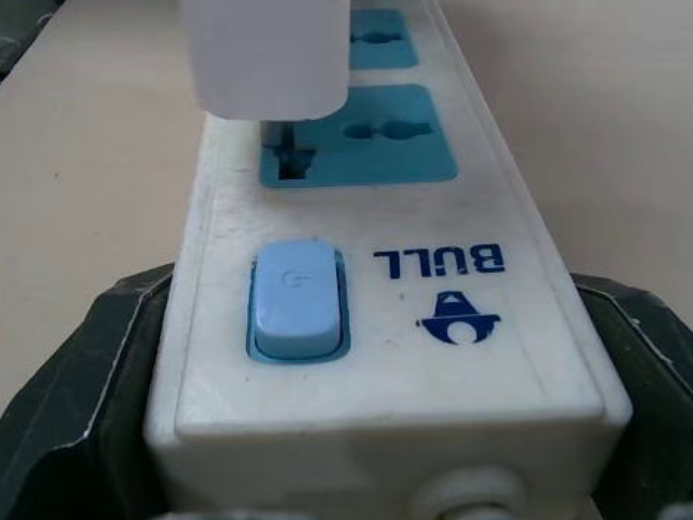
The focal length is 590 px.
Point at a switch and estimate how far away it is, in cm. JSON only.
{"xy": [295, 298], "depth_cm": 7.0}
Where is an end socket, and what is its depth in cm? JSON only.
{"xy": [359, 135], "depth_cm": 10.7}
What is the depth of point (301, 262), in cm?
7.4
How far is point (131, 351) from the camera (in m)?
0.066
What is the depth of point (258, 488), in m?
0.067
